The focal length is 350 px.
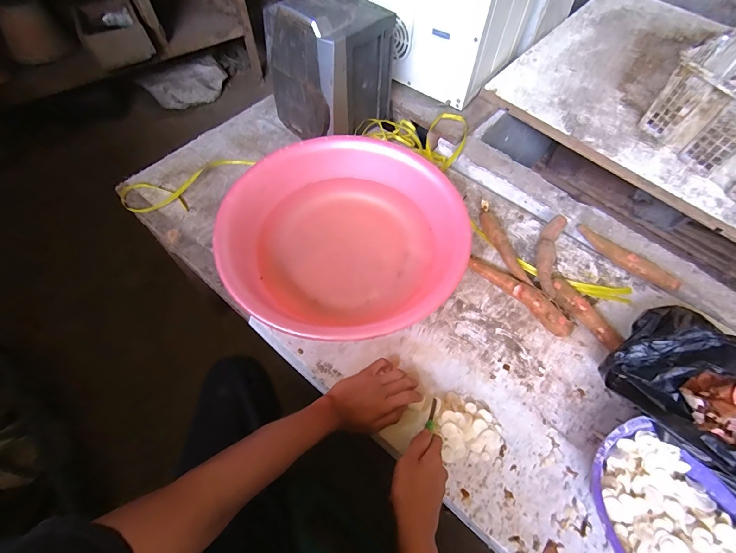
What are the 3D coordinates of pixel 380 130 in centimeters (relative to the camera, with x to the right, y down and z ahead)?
(3.1, -35.1, 84.7)

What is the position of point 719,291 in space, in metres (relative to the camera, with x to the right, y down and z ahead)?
(0.661, 0.028, 0.662)

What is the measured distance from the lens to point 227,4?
1.852m

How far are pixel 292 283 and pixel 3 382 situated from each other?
0.993 m

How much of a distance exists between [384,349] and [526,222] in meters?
0.415

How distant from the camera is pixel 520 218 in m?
0.750

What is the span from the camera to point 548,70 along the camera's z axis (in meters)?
0.912

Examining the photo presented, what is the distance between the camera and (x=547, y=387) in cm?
58.0

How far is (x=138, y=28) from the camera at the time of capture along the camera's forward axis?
1621 mm

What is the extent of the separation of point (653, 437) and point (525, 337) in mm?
213

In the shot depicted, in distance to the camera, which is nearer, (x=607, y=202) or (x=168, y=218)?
(x=168, y=218)

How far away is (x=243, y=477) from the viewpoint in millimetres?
328

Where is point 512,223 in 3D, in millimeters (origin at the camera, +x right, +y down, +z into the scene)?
(305, -111, 743)

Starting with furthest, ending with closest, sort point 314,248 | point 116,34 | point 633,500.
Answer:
point 116,34, point 314,248, point 633,500

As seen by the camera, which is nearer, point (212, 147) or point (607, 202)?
point (212, 147)

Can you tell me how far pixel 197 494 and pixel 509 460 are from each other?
431 mm

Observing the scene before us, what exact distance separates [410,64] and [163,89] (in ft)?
5.197

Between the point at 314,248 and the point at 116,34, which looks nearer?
the point at 314,248

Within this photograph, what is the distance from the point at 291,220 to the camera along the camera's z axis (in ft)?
2.288

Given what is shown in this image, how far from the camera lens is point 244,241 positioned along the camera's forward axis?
636 millimetres

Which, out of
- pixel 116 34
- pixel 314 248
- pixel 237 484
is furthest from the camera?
pixel 116 34

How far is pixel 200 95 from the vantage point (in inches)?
76.10

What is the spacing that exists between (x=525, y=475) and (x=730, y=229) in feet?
2.168
